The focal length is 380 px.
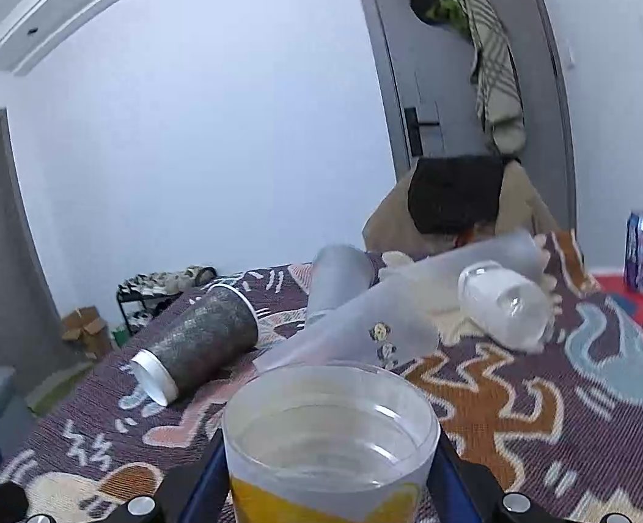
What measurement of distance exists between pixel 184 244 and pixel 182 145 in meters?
0.570

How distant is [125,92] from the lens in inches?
72.13

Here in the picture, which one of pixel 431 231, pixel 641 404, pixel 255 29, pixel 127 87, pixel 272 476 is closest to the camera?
pixel 272 476

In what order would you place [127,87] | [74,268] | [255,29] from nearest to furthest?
1. [255,29]
2. [127,87]
3. [74,268]

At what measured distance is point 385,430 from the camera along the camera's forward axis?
0.311ft

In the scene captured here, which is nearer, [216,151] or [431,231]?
[431,231]

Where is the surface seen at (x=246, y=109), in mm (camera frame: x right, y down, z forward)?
(-371, -781, 1777)

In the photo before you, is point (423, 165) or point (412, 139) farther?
point (412, 139)

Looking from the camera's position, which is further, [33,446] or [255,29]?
[255,29]

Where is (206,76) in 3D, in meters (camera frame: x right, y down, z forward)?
(-0.588, -0.999, 1.749)

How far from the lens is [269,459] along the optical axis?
3.31 inches

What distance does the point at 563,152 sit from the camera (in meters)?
1.514

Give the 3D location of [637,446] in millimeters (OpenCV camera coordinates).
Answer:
(232, 118, 174)

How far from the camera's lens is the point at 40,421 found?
311 millimetres

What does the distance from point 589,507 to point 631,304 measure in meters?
0.350

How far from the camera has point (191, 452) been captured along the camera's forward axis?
27.2 centimetres

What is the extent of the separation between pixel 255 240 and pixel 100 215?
108.1 centimetres

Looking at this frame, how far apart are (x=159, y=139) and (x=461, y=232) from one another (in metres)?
1.677

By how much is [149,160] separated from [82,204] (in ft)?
2.075

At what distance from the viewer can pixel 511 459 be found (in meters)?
0.207

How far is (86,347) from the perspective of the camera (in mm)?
2318

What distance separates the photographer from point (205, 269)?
2001 mm

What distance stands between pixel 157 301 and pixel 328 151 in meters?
1.266
